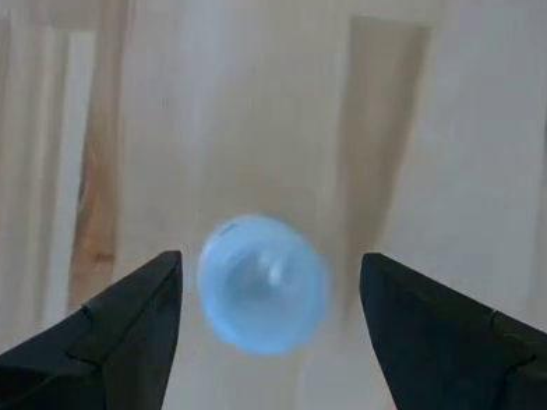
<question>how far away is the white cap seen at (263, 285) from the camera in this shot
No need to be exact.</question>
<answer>4 in</answer>
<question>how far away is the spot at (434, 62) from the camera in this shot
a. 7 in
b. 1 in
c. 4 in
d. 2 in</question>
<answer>a. 7 in</answer>
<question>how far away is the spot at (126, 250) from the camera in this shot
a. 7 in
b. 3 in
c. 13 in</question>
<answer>a. 7 in</answer>
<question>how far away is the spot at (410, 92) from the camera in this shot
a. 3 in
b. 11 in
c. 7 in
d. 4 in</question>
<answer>c. 7 in</answer>
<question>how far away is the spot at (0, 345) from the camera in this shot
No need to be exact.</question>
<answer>6 in</answer>
